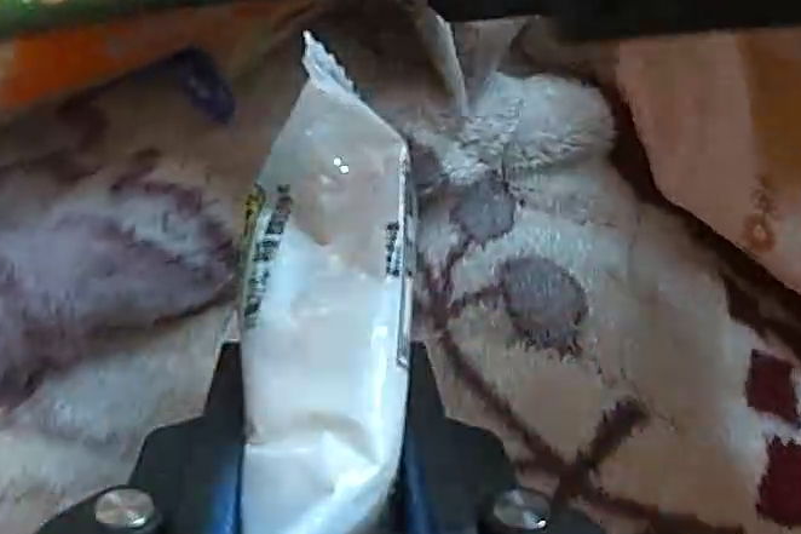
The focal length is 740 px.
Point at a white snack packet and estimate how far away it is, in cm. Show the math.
Position in the image: (332, 223)
Opposite edges: (241, 341), (409, 347)
Span in pixels = √((409 - 241)² + (347 - 341)²) = 168 px
True span ≈ 2.3 cm
Depth = focal length · true span / span in pixels = 740 · 2.3 / 168 = 10.1 cm
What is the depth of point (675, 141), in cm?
21.2
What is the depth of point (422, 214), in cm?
18.9
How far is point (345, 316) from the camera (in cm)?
9.9
